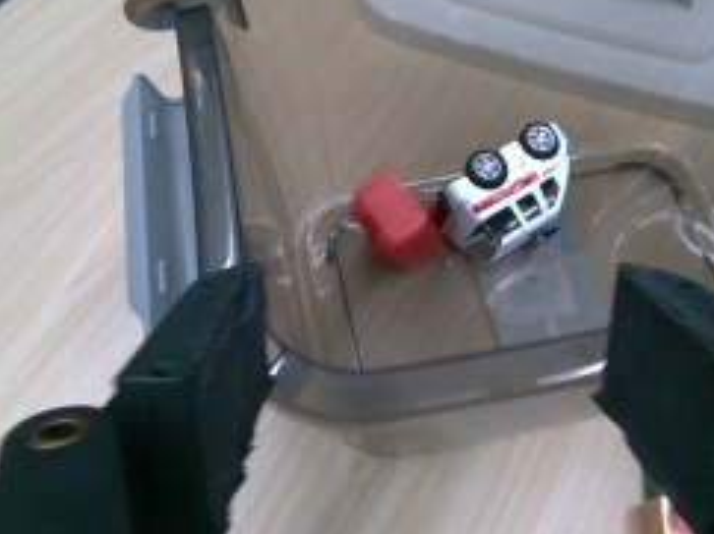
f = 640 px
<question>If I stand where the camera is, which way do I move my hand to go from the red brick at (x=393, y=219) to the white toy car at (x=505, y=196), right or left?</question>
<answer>Right.</answer>
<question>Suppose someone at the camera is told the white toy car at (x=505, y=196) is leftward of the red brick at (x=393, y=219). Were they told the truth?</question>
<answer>No.</answer>
